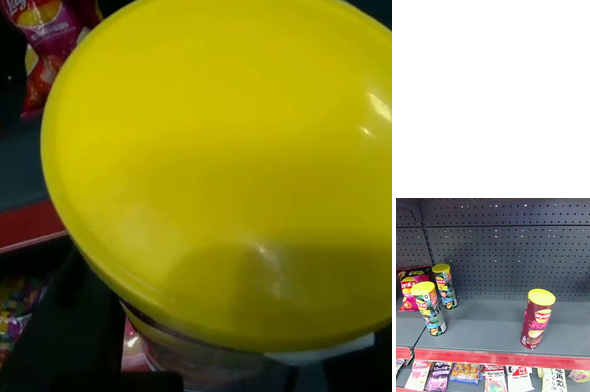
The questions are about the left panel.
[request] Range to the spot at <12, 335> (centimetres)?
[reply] 75.3 cm.
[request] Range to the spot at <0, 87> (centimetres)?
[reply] 56.7 cm.
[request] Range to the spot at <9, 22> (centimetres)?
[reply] 47.7 cm.
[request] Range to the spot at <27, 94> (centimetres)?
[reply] 51.4 cm.
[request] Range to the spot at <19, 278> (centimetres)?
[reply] 85.1 cm.
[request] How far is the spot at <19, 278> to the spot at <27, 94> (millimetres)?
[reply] 493 mm.
